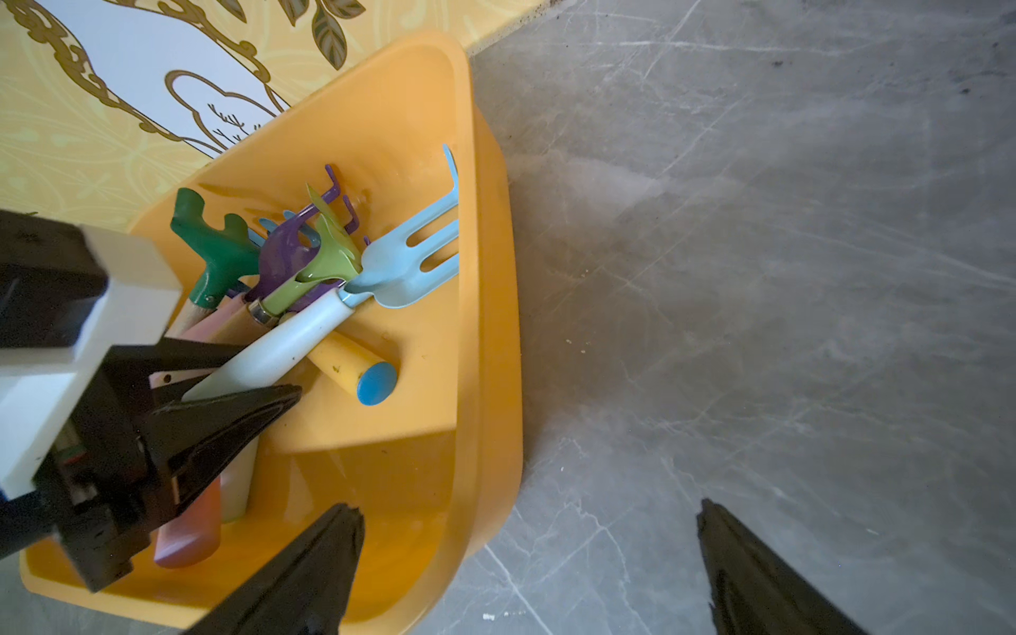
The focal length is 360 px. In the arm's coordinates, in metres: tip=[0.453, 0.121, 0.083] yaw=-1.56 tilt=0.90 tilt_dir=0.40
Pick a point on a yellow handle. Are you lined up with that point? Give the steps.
Yellow handle: at (343, 360)
Where the gripper would land if lowered vertically: (590, 497)
Gap right in the picture ≈ -0.135 m
Gap up in the picture ≈ 0.064 m
Picture right, in the arm's axes = (cos(yaw), sin(yaw)) = (cos(-1.56), sin(-1.56)) = (0.011, -1.000)
Picture up, in the arm's axes = (-sin(yaw), cos(yaw)) = (1.000, 0.011)
Move = gap right × picture right + gap up × picture up = -0.135 × (0.011, -1.000) + 0.064 × (1.000, 0.011) = (0.063, 0.136) m
Target = tip + move = (0.453, 0.121) + (0.063, 0.136) = (0.516, 0.257) m
Distance to move = √(0.063² + 0.136²) = 0.150 m
Lined up (within 0.02 m)? 0.150 ≥ 0.02, so no
